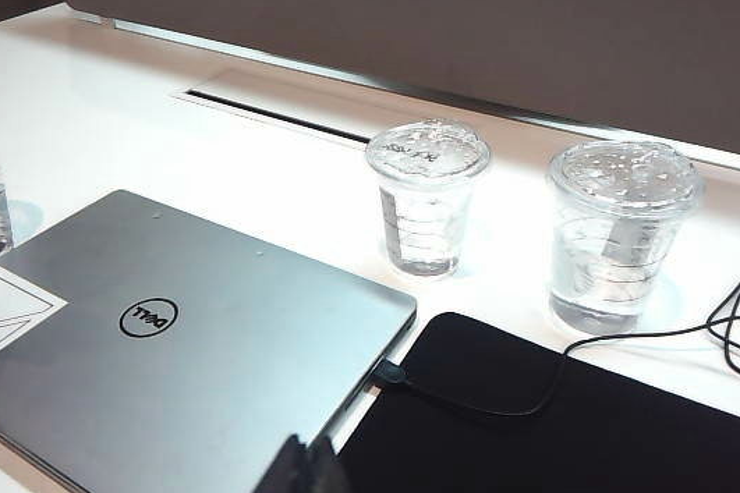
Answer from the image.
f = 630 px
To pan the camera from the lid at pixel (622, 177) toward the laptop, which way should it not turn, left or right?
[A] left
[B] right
[B] right
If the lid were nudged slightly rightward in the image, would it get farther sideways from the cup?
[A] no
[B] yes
[B] yes
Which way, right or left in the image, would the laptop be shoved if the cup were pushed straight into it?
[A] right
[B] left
[B] left
